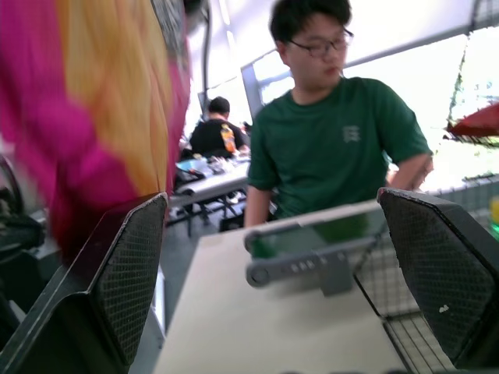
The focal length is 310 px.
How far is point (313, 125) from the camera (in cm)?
84.9
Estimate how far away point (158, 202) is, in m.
0.08
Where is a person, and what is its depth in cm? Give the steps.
Position in the image: (336, 148)
Edges: (257, 113), (415, 113)
Size in the image = 415 − 257 = 158 px
Real size ≈ 43.0 cm
Distance from the camera = focal length × real size / size in the image = 310 × 43.0 / 158 = 84.4 cm
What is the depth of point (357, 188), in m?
0.88
